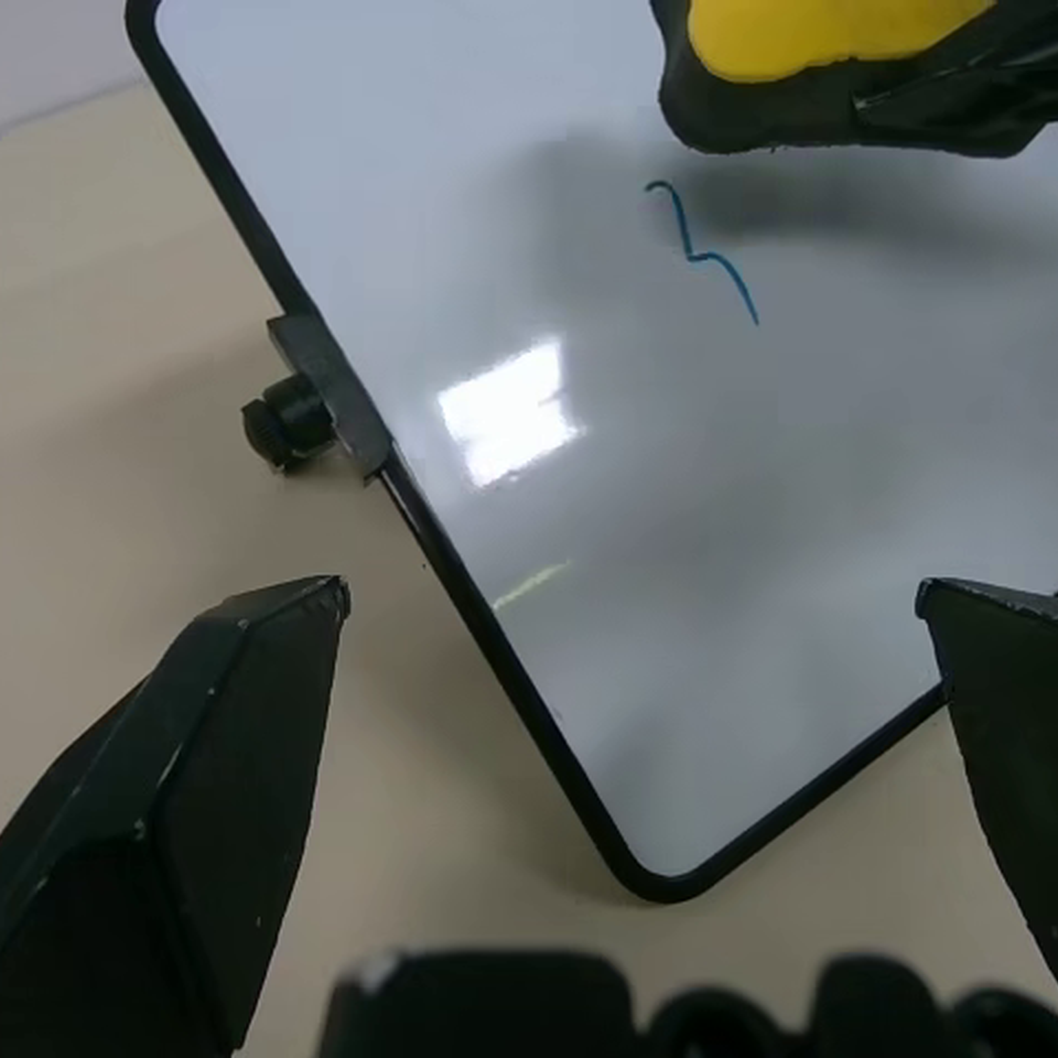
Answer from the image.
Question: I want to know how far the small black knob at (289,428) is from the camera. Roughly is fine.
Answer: 15 centimetres.

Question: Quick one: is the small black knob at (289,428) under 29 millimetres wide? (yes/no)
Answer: yes

